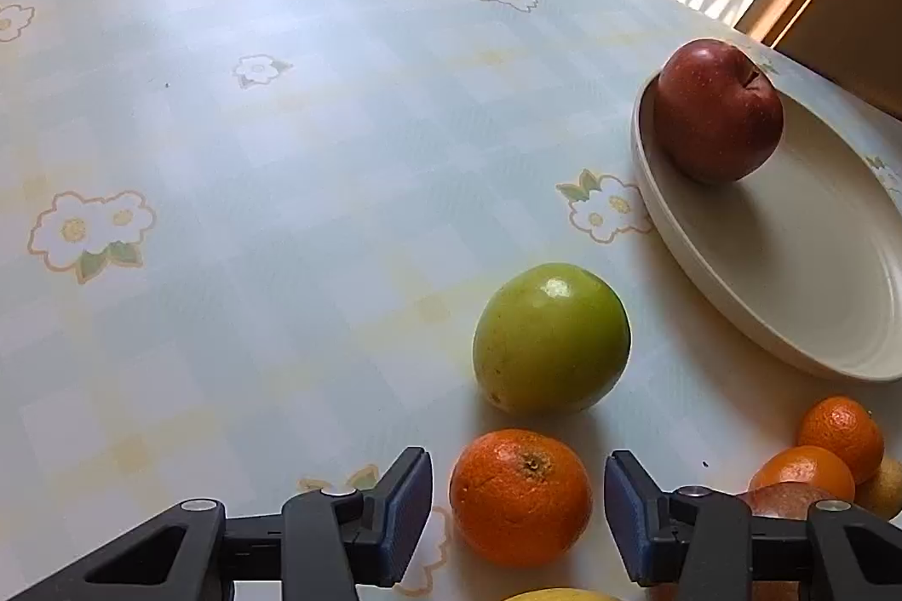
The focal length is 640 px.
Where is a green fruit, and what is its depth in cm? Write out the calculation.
Position in the image: (554, 338)
Endpoints: (473, 341), (629, 334)
Size in the image = sqrt((629 - 473)^2 + (341 - 334)^2) = 156 px
Actual size: about 4.6 cm
Distance = focal length * actual size / size in the image = 640 * 4.6 / 156 = 18.9 cm
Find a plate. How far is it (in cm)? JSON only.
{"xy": [805, 254], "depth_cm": 30.3}
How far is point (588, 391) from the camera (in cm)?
18.4
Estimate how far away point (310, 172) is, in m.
0.22
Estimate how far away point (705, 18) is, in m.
0.43
